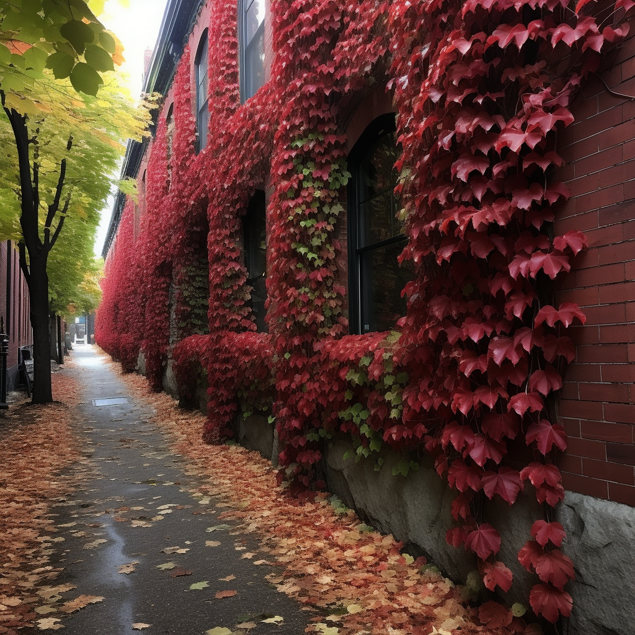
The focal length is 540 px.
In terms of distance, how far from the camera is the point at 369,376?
13.5ft

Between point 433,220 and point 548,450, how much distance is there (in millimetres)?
1462

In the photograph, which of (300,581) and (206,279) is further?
(206,279)

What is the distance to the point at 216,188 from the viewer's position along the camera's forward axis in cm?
897

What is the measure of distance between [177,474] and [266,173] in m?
4.17

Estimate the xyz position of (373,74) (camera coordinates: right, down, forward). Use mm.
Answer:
(496, -2153, 4734)

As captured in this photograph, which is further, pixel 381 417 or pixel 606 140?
pixel 381 417

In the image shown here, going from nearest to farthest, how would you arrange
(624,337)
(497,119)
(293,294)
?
(624,337) → (497,119) → (293,294)

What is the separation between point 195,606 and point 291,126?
14.6ft

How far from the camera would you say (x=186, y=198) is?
11.5 m

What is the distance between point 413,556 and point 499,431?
5.19ft

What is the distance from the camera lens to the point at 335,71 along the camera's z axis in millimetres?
5180

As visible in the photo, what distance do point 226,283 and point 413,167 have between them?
5.72 meters

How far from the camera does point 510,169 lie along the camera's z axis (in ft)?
9.55

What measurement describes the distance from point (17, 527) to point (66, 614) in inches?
76.6

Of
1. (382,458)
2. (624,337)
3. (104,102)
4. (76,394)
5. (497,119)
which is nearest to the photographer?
(624,337)

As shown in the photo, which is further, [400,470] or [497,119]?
[400,470]

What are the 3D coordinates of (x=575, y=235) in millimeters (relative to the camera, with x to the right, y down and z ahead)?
(1266, -400, 2623)

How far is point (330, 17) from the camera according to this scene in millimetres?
5137

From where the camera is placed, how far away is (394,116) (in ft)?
16.1

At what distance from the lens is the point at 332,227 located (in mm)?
5469

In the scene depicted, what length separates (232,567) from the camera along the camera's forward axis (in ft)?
13.1

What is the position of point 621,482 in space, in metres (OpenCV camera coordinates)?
(1.40, 0.76, 2.46)
